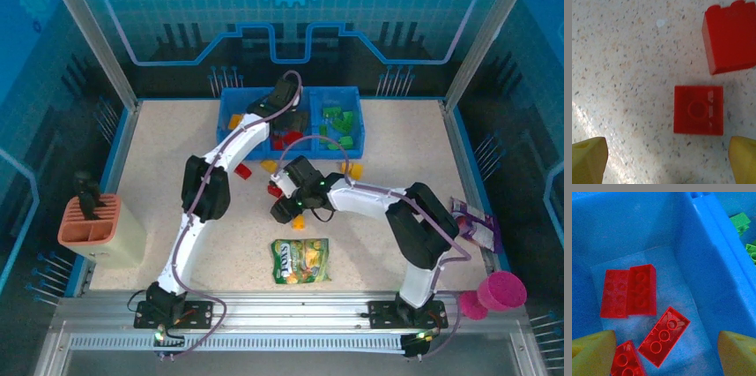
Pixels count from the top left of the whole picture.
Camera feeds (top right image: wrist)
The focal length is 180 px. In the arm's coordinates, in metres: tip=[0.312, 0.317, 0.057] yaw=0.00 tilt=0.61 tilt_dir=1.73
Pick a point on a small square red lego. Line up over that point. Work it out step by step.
Small square red lego: pixel (698, 109)
Going straight down, the gripper lands at: (674, 132)
Offset right in the picture ≈ 0.018 m
Offset up in the picture ≈ 0.019 m
Picture right, in the arm's axes = (cos(yaw), sin(yaw)) = (cos(0.00), sin(0.00)) = (1.000, 0.000)
Picture up, in the arm's axes = (-sin(yaw), cos(yaw)) = (0.000, 1.000)
Move = offset right × picture right + offset up × picture up = 0.018 × (1.000, 0.000) + 0.019 × (0.000, 1.000) = (0.018, 0.019) m
Goal = tip + move = (0.312, 0.317) + (0.018, 0.019) = (0.330, 0.336) m
Distance to move = √(0.018² + 0.019²) = 0.026 m
Lined up before moving (within 0.02 m)? 0.026 ≥ 0.02, so no
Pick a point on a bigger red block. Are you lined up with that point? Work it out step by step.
Bigger red block: pixel (734, 36)
Going straight down, the gripper lands at: (674, 132)
Offset right in the picture ≈ 0.041 m
Offset up in the picture ≈ 0.063 m
Picture right, in the arm's axes = (cos(yaw), sin(yaw)) = (cos(0.00), sin(0.00)) = (1.000, 0.000)
Picture up, in the arm's axes = (-sin(yaw), cos(yaw)) = (0.000, 1.000)
Move = offset right × picture right + offset up × picture up = 0.041 × (1.000, 0.000) + 0.063 × (0.000, 1.000) = (0.041, 0.063) m
Goal = tip + move = (0.312, 0.317) + (0.041, 0.063) = (0.353, 0.380) m
Distance to move = √(0.041² + 0.063²) = 0.075 m
Lined up (within 0.02 m)? 0.075 ≥ 0.02, so no
